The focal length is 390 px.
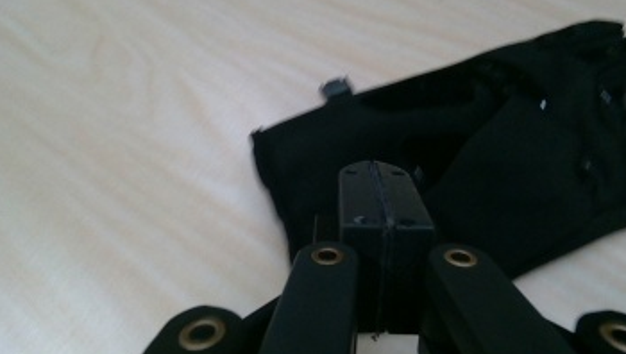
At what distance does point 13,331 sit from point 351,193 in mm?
132

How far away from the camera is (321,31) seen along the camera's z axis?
0.663ft

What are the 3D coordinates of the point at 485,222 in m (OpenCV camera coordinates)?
(0.057, 0.015, 0.126)

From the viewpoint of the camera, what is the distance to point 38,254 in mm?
152

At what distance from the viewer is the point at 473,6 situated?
0.207 metres

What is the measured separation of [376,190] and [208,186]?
94 millimetres

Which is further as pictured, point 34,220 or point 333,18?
point 333,18

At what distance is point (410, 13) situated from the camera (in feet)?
0.677

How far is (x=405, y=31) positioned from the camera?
0.200 m

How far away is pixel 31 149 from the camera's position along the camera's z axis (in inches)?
6.87

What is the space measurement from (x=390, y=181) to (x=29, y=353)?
0.441 feet

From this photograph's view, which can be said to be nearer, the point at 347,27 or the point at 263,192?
the point at 263,192

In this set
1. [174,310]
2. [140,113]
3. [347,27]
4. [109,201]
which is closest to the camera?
[174,310]

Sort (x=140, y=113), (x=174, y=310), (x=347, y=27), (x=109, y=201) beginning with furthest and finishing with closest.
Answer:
1. (x=347, y=27)
2. (x=140, y=113)
3. (x=109, y=201)
4. (x=174, y=310)

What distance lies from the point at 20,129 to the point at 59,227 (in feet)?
0.189

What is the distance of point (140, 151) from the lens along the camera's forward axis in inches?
6.76

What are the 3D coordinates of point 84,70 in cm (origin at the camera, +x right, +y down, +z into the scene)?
(-11.3, -5.3, 19.5)

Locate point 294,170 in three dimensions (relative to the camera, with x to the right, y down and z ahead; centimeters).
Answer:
(-0.7, -0.2, 14.3)

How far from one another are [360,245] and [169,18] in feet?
0.621

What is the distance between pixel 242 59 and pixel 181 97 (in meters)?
0.035

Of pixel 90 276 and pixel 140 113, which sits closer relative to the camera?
pixel 90 276

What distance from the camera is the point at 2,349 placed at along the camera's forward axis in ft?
0.450

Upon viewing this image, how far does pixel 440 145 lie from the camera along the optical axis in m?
0.148
